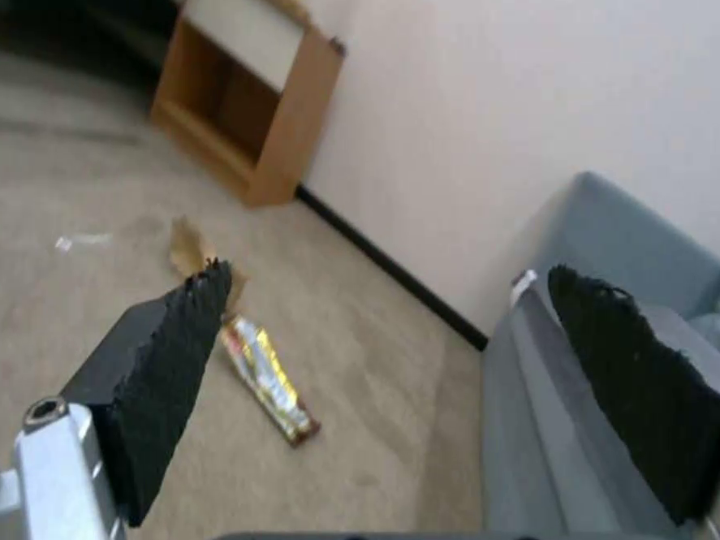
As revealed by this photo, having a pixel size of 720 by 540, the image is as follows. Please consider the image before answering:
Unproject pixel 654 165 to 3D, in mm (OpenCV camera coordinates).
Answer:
(923, -246, 1234)

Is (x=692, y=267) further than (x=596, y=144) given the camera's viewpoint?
No

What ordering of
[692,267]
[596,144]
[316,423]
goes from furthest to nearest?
[596,144], [692,267], [316,423]

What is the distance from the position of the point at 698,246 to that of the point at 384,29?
1.09 meters

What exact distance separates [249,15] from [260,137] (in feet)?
1.24

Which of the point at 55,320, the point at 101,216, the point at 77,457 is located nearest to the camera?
the point at 77,457

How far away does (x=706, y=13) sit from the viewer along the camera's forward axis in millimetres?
1157

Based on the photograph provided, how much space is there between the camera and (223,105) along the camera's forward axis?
58.24 inches

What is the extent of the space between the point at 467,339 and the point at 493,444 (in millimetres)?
625

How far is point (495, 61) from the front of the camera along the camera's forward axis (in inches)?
52.34

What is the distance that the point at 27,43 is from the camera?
1163 mm

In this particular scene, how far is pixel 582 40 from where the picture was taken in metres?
1.25

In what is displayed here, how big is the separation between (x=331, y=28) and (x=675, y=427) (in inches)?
61.28

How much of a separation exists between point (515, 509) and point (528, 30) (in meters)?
1.15

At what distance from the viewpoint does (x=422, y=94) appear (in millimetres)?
1403

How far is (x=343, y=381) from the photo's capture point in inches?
31.87

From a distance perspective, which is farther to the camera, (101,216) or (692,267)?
(692,267)

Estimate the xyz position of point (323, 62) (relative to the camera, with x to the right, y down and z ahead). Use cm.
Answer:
(-11.5, -48.8, 124.4)

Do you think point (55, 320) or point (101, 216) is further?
point (101, 216)

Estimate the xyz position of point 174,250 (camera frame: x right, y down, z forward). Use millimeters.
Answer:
(-361, -28, 766)

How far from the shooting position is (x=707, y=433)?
0.239ft

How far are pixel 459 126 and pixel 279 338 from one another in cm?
91.1

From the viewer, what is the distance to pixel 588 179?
3.900 ft
